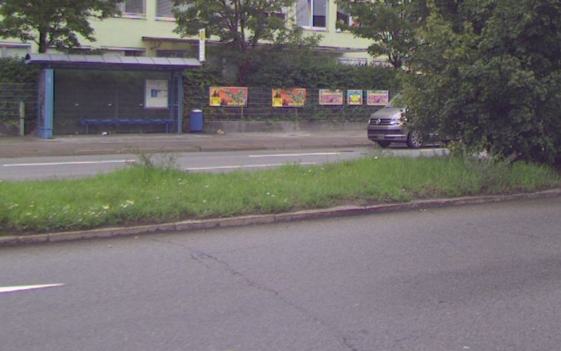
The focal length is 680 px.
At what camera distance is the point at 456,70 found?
10.3 meters

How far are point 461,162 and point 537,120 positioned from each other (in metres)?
2.54

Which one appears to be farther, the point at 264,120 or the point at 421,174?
the point at 264,120

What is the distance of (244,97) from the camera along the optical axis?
27171mm

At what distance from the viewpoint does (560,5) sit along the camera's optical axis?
9.57m

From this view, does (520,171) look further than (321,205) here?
Yes

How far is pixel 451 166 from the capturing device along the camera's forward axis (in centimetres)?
947

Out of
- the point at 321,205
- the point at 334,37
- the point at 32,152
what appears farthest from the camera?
the point at 334,37

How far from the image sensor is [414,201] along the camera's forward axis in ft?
28.2

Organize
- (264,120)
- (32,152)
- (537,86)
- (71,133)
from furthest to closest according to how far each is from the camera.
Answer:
1. (264,120)
2. (71,133)
3. (32,152)
4. (537,86)

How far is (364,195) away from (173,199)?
2.42 m

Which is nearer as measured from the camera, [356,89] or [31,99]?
[31,99]

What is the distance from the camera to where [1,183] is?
7.17m

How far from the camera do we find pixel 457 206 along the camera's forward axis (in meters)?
8.55

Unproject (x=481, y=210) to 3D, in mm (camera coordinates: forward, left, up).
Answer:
(8273, -2427, -400)

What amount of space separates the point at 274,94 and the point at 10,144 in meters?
11.7

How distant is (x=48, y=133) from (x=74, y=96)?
2.77m

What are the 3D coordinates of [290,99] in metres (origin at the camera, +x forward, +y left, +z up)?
(27.82, -0.42, 3.03)

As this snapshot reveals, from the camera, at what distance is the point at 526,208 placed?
28.0ft

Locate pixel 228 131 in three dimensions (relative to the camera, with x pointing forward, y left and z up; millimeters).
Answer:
(23976, 1844, 1518)

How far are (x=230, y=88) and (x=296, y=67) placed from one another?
3.26 metres

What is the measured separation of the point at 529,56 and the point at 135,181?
6074 mm

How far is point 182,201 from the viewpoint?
7.30m
